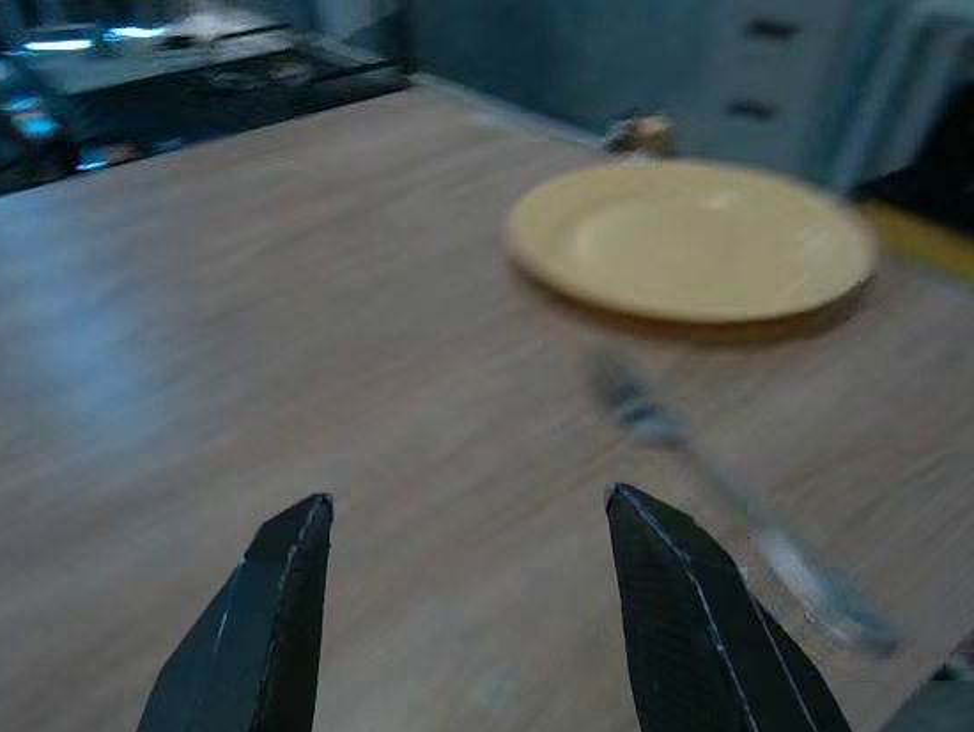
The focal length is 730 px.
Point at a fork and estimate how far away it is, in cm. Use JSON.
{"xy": [834, 603], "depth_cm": 25.0}
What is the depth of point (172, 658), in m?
0.075
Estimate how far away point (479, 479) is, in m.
0.305
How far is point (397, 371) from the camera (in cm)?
36.8
